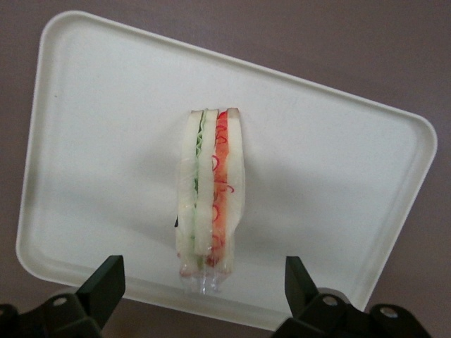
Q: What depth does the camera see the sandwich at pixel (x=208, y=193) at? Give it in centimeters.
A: 20.7
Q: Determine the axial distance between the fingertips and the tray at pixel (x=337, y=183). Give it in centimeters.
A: 12.2
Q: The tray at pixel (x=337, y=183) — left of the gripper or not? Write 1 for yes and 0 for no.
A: 0
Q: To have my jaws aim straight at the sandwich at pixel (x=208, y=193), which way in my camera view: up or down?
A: up
